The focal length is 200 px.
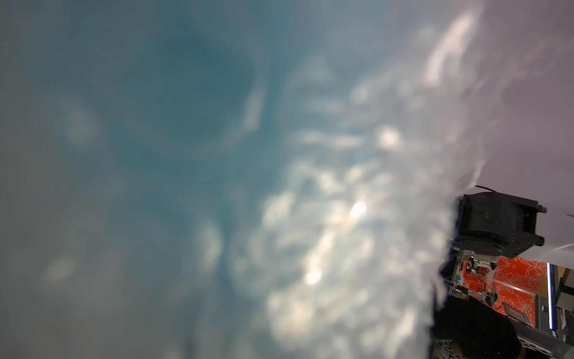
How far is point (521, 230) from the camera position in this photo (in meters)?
0.286
